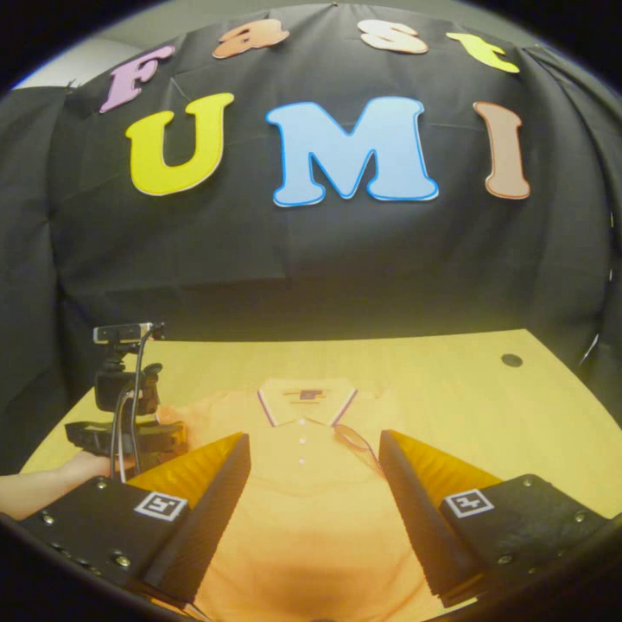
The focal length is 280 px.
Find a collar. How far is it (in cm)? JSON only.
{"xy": [314, 400], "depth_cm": 46.6}
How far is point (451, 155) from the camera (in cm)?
44.8
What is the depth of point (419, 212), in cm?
52.1
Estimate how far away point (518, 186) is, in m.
0.444
